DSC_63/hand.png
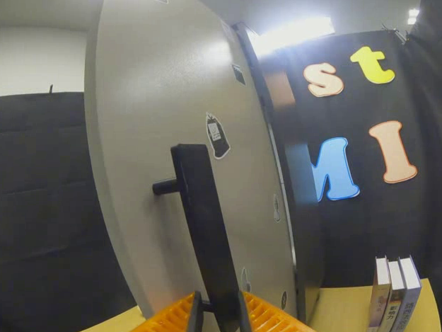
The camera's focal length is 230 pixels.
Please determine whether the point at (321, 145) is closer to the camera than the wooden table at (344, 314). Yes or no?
No.
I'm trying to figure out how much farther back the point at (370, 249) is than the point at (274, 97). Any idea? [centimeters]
38.3 cm.
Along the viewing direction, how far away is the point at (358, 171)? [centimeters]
89.3 cm.
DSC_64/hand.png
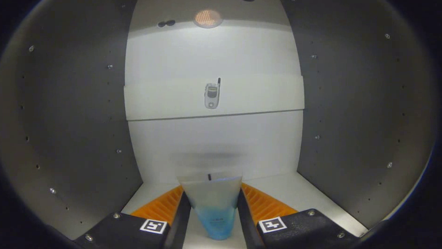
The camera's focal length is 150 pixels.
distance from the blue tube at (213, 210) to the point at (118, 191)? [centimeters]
18.2 cm.
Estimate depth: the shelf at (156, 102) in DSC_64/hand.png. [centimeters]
25.9 cm.
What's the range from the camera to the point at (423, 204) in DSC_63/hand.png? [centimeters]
72.1 cm.
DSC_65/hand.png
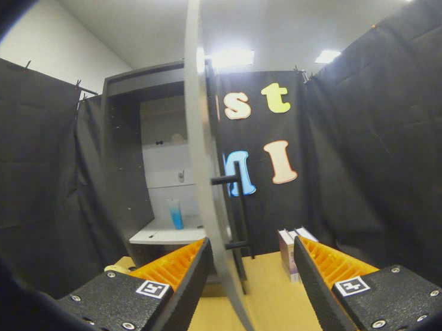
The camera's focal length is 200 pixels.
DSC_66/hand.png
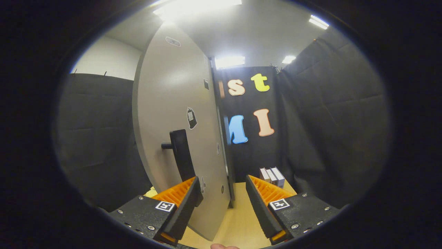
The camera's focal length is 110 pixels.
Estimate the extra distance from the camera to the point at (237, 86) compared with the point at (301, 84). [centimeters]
32.8 cm.
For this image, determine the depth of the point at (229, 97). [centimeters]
111.0 cm.
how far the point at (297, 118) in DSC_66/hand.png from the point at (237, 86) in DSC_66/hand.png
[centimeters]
71.6 cm.
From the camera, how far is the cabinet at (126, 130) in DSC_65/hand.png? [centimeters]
68.7 cm.
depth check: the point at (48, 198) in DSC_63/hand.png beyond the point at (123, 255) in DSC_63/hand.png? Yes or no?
Yes.
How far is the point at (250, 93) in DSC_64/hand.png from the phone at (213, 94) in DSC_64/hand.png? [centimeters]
6.8 cm.
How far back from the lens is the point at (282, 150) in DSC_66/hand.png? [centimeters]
107.0 cm.
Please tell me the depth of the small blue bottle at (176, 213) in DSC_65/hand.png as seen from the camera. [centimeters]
64.9 cm.
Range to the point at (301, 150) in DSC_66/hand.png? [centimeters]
87.2 cm.
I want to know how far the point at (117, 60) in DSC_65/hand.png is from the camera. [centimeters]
211.3 cm.
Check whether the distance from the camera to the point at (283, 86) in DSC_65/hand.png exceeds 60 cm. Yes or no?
Yes.
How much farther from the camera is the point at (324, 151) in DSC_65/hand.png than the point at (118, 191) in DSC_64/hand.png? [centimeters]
95.2 cm.
